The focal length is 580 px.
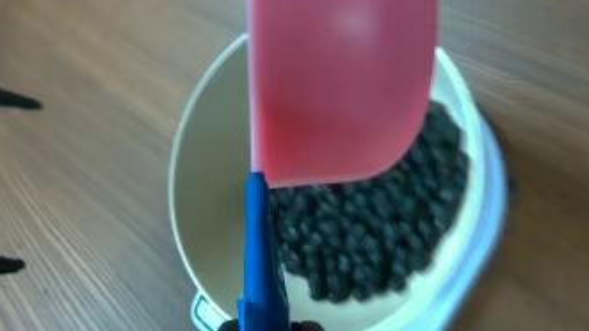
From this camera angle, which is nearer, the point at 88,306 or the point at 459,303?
the point at 459,303

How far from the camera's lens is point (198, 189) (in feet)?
1.081

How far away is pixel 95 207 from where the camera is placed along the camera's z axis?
1.650 feet

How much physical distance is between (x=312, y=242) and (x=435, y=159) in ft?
0.261

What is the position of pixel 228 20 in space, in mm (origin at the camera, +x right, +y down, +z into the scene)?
(-53, -116, 456)

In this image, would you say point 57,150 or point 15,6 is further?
point 15,6

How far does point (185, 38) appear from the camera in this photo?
479mm

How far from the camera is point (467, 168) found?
0.294 metres

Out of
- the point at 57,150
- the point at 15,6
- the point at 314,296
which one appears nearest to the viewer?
the point at 314,296

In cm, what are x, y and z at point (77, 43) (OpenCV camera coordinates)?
(-21.4, -12.0, 55.5)

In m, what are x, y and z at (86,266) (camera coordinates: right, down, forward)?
(-0.180, 0.086, 0.496)

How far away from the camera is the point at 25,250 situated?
0.545m

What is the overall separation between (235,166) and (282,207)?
0.040m

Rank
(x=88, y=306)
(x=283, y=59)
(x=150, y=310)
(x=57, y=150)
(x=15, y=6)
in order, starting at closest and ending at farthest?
(x=283, y=59) → (x=150, y=310) → (x=88, y=306) → (x=57, y=150) → (x=15, y=6)

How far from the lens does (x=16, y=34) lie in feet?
2.024

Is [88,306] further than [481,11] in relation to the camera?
Yes

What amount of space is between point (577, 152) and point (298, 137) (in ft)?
0.827

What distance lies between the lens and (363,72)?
0.105m

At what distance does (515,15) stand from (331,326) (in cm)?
20.8

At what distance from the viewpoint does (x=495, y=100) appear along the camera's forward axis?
1.109 ft

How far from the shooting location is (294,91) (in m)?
0.104

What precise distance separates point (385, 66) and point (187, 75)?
38.4 cm
